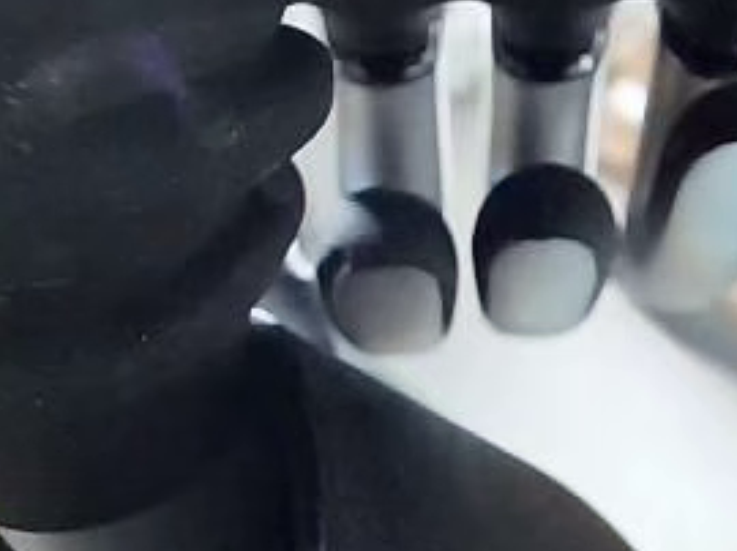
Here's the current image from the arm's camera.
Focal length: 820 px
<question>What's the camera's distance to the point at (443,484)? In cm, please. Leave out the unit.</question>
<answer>7.5</answer>
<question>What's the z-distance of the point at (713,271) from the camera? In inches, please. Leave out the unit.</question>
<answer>4.3</answer>
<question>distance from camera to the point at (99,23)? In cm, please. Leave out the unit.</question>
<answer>4.9</answer>
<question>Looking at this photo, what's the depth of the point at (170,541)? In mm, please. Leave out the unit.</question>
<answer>77</answer>
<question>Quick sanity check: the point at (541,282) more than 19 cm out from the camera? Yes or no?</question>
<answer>no</answer>
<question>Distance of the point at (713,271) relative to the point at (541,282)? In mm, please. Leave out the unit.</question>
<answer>23</answer>
